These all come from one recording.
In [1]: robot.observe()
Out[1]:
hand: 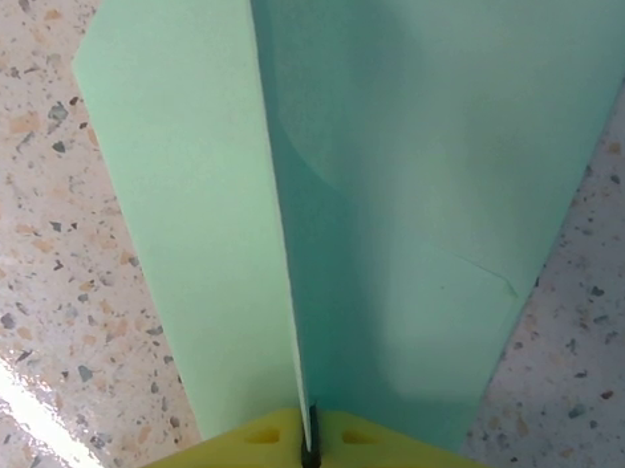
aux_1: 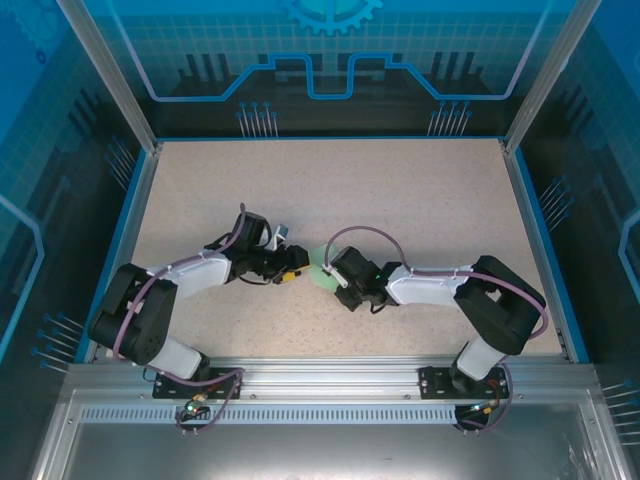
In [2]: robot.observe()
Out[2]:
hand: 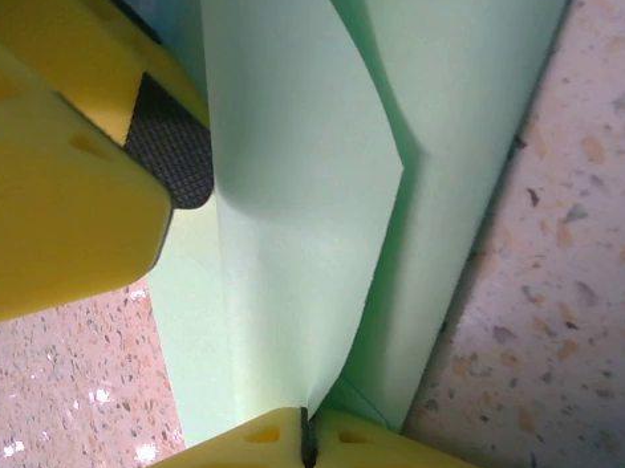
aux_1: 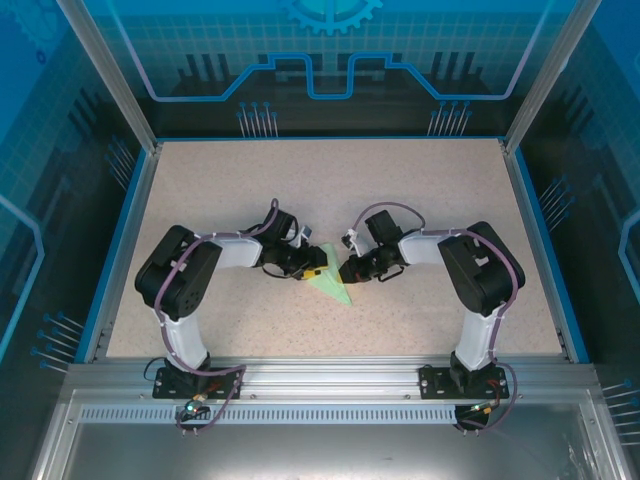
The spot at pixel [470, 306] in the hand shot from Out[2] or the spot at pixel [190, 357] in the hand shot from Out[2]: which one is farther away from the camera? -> The spot at pixel [190, 357] in the hand shot from Out[2].
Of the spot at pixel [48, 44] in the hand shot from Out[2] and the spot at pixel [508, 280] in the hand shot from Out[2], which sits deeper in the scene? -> The spot at pixel [48, 44] in the hand shot from Out[2].
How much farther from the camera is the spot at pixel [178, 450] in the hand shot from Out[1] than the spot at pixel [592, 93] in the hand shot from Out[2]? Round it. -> 3 centimetres.
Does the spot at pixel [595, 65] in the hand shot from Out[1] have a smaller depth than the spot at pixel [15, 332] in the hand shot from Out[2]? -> Yes.
